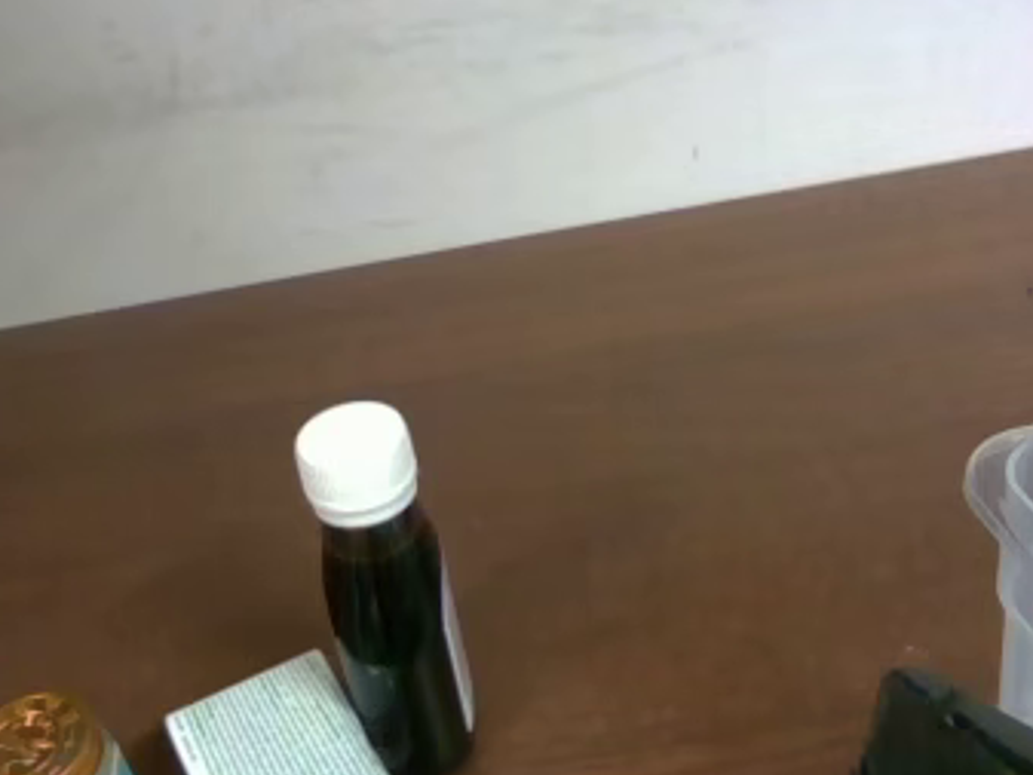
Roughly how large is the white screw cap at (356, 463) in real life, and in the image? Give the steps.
Physical size ≈ 3.0 cm
Endpoints: (300, 471), (415, 456)
Apparent size = √((415 - 300)² + (471 - 456)²) = 116 px
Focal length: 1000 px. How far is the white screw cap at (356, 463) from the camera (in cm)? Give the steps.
Distance = focal length · physical size / apparent size = 1000 · 3.0 / 116 = 25.9 cm
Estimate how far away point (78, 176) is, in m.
0.62
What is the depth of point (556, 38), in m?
0.57
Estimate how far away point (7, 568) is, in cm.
43.0
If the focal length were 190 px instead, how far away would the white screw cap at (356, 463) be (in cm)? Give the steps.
Distance = focal length · physical size / apparent size = 190 · 3.0 / 116 = 4.9 cm
